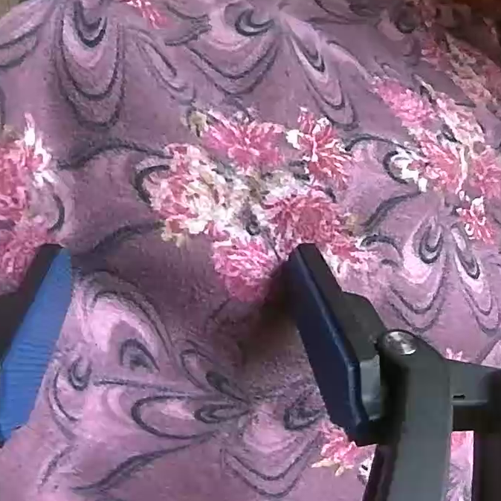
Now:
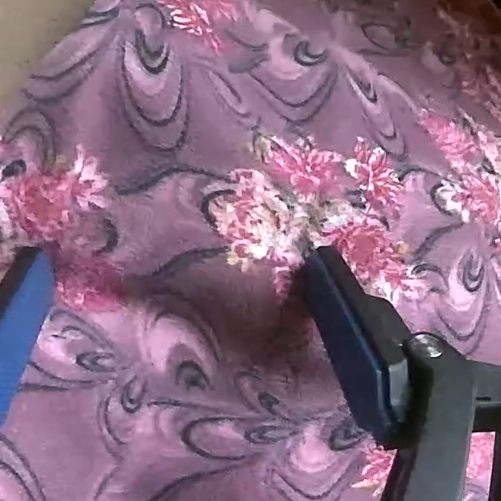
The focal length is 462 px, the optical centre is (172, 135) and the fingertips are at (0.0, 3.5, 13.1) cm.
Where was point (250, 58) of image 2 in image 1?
[189, 30]
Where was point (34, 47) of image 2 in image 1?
out of view
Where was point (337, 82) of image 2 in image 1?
[280, 51]
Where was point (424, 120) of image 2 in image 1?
[378, 88]
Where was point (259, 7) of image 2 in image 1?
out of view
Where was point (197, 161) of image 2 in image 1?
[130, 136]
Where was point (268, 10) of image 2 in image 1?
out of view
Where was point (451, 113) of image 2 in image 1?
[408, 80]
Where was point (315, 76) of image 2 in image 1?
[256, 47]
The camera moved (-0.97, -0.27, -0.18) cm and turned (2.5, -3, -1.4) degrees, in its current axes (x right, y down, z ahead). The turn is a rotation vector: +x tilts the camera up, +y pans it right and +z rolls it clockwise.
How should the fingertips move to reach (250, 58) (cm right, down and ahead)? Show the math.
Same point in image 1: (189, 30)
Lens distortion: small
Corrected for the turn = (189, 30) rotated by (-2.5, 3, 1.4) degrees = (215, 51)
Parallax in x = 215 - 250 = -35 px
Pixels from centre = 215 - 172 = 43 px
Depth = (focal length × move right - pixels from centre × move ahead) / parallax = (462 × (-0.97) - 43 × (-0.18)) / (-35) = (-448.14 - (-7.74)) / (-35) = -440.4 / (-35) = 12.6 cm
Right of the camera = (x - centre x) × depth / focal length = (250 - 172) × 12.6 / 462 = 2.1 cm
Down from the camera = (y - centre y) × depth / focal length = (58 - 135) × 12.6 / 462 = -2.1 cm
Offset = (right, down, depth) - fingertips = (2.1, -2.1, 12.6) - (0.0, 3.5, 13.1) = (2.1, -5.6, -0.5) cm
Between the fingers? no
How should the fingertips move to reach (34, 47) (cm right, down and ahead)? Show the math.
Same point in image 1: out of view, so can't triangulate
Depth ≈ 14.1 cm
Right of the camera ≈ -4.4 cm
Down from the camera ≈ -2.8 cm
Offset = (right, down, depth) - fingertips = (-4.4, -2.8, 14.1) - (0.0, 3.5, 13.1) = (-4.4, -6.3, 1.0) cm
Between the fingers? no
